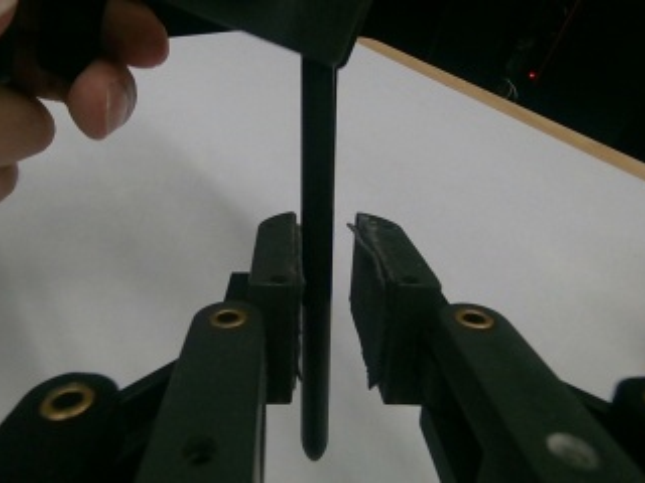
<question>100 cm — is the spot at pixel 369,77 closer than that to the camera? Return JSON.</question>
<answer>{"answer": true}</answer>
<question>does the spot at pixel 234,71 sit closer to the lens than the spot at pixel 25,369 does
Return JSON.</question>
<answer>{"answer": false}</answer>
<question>The spot at pixel 107,51 is how far from the camera, in centimetres? Return JSON.</question>
<answer>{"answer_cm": 13.1}</answer>
<question>Find the real distance, not the image one, between the spot at pixel 125,210 and the spot at pixel 25,369. (in centimetres) Return JSON.</question>
<answer>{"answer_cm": 9.8}</answer>
